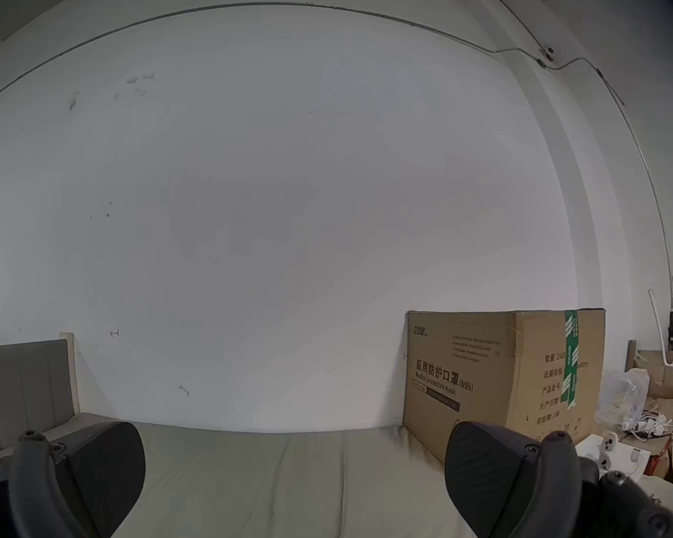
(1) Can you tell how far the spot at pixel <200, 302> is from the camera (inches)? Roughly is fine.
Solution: 38 inches or so.
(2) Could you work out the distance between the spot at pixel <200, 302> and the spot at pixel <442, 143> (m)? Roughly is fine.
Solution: My estimate is 1.41 meters.
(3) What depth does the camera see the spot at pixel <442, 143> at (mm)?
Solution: It's 1307 millimeters away.
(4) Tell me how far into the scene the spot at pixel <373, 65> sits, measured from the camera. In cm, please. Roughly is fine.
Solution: Depth: 132 centimeters.
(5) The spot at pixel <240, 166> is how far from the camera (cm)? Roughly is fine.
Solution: Around 107 centimeters.
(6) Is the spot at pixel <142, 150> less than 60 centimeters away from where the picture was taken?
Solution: No.
